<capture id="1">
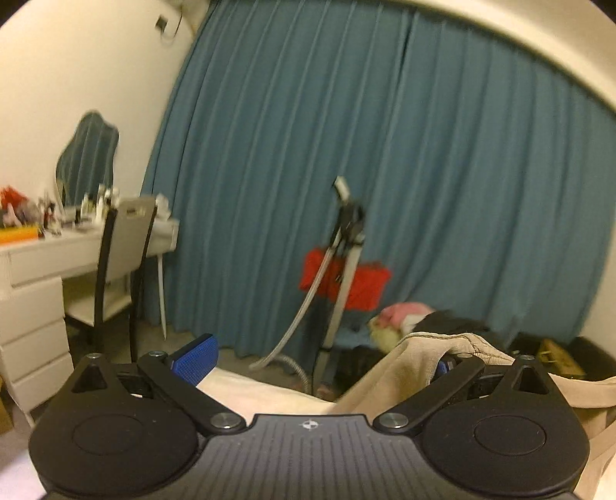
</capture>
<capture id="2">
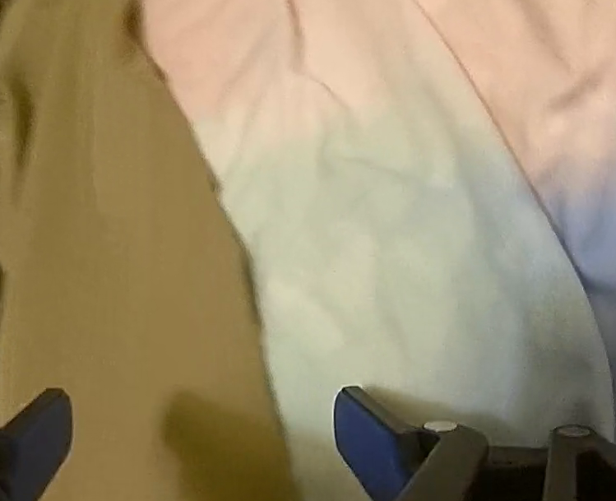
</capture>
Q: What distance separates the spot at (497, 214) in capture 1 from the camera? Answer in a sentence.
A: I'd estimate 1.32 m.
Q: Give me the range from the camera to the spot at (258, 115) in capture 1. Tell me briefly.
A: About 1.46 m.
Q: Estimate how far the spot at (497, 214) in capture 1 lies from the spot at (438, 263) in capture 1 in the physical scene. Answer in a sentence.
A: It's about 0.45 m.
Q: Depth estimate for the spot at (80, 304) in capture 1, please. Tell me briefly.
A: Around 0.95 m.
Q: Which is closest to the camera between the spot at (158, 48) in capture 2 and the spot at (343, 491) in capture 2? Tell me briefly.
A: Going with the spot at (343, 491) in capture 2.
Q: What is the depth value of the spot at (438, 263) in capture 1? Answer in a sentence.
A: It's roughly 1.44 m from the lens.
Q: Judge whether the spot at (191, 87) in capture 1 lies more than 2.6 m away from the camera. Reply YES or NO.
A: NO.
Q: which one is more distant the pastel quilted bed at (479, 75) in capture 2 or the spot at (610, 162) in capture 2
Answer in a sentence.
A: The pastel quilted bed at (479, 75) in capture 2 is the farther one.
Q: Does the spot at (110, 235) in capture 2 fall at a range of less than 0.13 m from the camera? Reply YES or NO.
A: NO.
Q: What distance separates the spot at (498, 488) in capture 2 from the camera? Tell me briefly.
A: 0.09 m, roughly.
